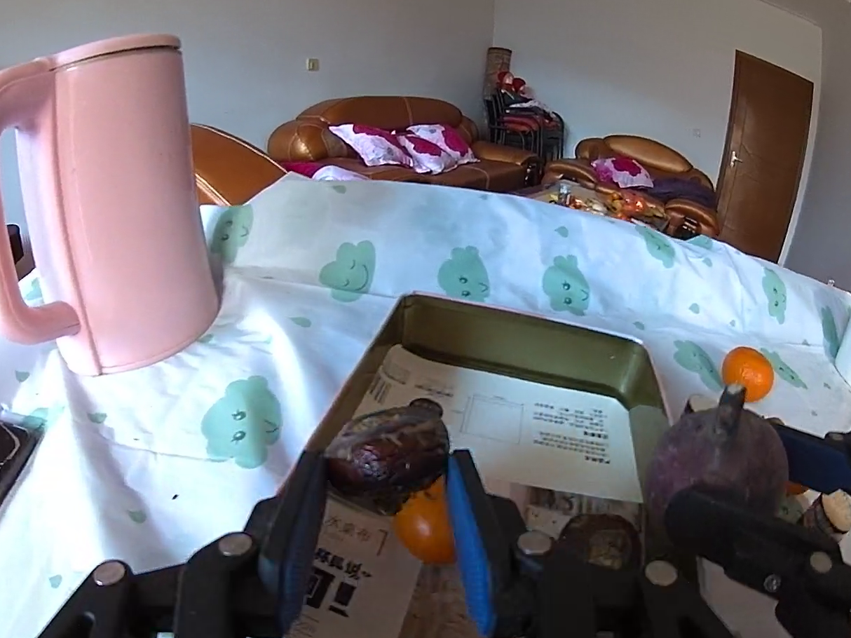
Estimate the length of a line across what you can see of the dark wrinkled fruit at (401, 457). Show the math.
True size ≈ 3.6 cm
Edges: (328, 479), (449, 443)
Size in pixels = √((449 - 328)² + (479 - 443)²) = 126 px
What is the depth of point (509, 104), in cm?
342.3
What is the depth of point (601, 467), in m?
0.20
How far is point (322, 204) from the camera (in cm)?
35.8
